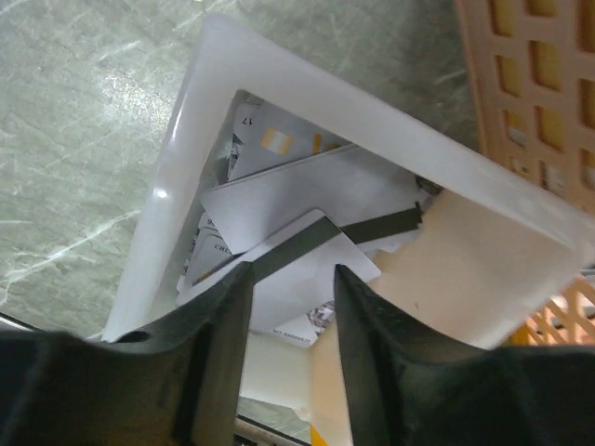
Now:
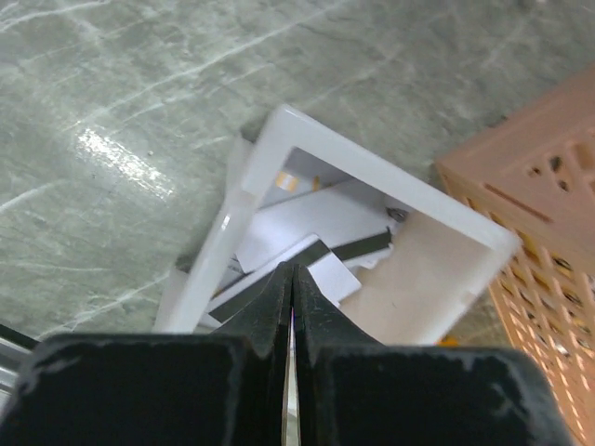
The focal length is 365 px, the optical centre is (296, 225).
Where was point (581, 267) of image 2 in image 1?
out of view
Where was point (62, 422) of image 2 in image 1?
on the gripper
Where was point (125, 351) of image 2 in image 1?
on the gripper
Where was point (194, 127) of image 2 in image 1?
[93, 28]
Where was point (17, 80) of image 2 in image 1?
out of view
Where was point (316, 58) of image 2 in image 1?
out of view
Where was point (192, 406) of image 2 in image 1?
on the gripper
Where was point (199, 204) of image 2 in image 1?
[121, 140]
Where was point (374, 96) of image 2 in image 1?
out of view
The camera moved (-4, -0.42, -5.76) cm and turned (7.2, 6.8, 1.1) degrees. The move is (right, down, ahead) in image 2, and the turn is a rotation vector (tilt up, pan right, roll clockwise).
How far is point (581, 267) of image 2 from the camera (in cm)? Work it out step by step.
Same point in image 1: out of view, so can't triangulate
Estimated depth ≈ 13.8 cm
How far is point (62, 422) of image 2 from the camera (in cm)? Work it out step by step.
Same point in image 1: it moves with the camera, so can't triangulate
Estimated depth ≈ 3.5 cm
